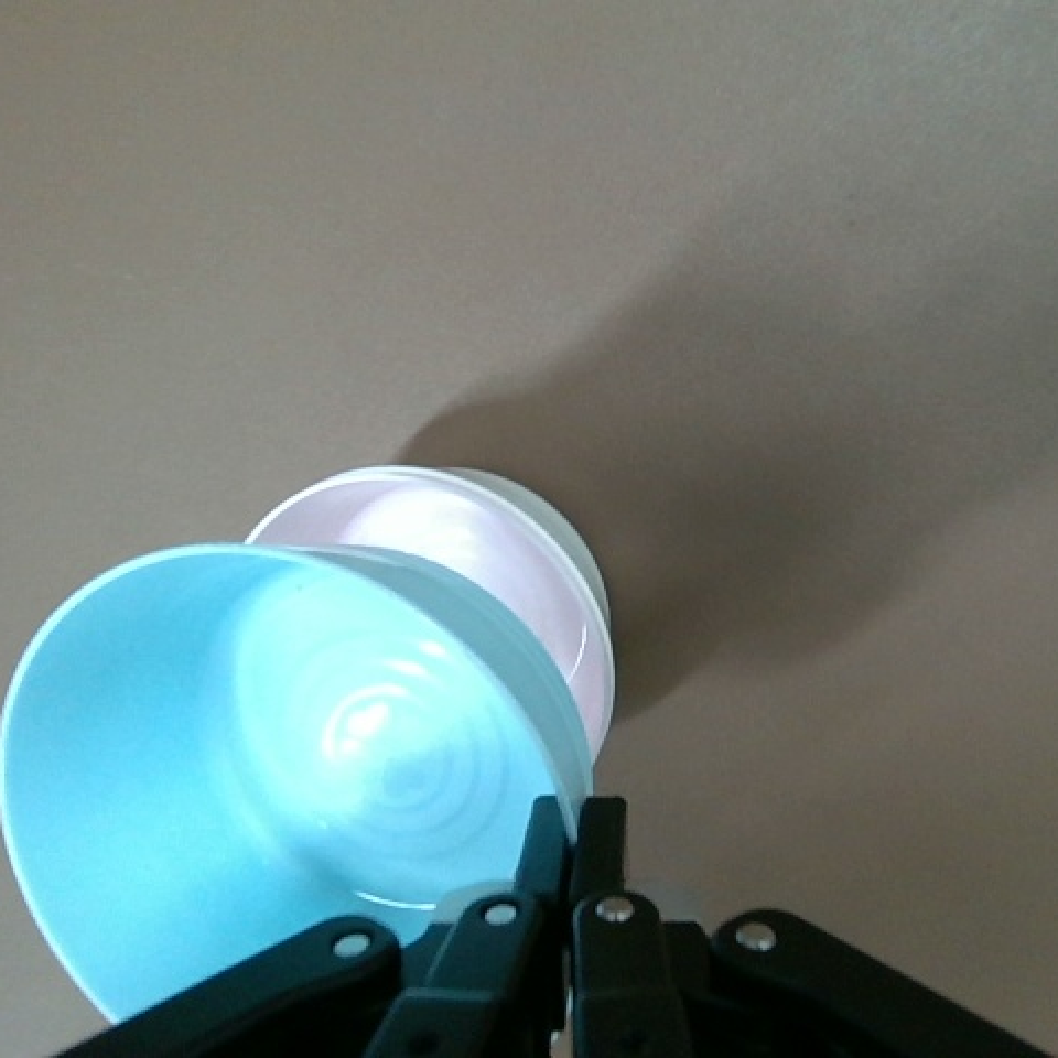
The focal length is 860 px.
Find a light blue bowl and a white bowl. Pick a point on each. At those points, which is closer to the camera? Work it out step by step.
Light blue bowl: pixel (278, 750), depth ≈ 19.9 cm
White bowl: pixel (578, 578), depth ≈ 25.6 cm
Depths: 19.9 < 25.6
Closer: light blue bowl
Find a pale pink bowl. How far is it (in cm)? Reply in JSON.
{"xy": [477, 549], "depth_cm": 25.8}
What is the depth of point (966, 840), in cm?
28.6
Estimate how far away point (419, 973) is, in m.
0.11
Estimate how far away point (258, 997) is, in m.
0.10
